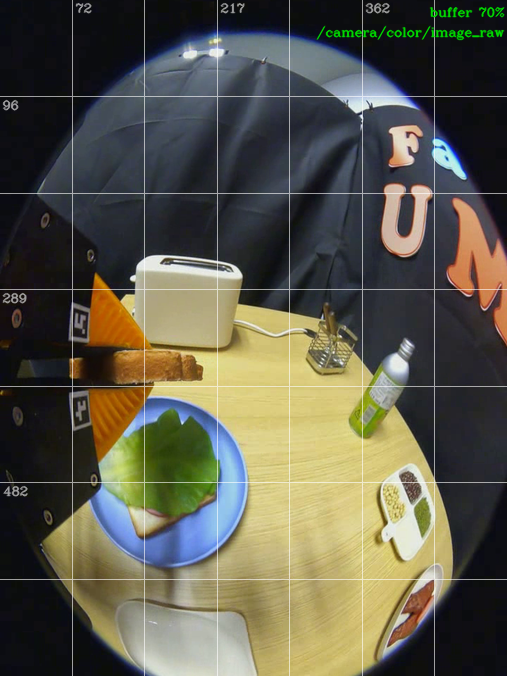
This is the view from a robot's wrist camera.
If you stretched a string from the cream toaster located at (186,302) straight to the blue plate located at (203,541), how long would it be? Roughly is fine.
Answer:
35 cm.
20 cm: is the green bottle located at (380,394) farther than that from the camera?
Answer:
Yes.
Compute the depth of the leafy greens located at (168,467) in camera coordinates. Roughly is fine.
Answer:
20 cm.
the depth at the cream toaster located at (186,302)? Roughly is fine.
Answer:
38 cm.
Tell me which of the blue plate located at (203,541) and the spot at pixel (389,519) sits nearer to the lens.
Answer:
The blue plate located at (203,541).
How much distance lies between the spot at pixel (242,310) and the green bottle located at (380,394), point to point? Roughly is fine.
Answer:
50 cm.
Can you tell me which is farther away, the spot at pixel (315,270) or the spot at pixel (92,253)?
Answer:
The spot at pixel (315,270).
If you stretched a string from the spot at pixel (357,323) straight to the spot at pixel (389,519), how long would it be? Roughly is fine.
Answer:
81 cm.
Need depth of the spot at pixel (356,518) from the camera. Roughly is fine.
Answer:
21 cm.
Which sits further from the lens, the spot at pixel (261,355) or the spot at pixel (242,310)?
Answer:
The spot at pixel (242,310).
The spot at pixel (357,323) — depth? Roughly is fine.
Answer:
89 cm.
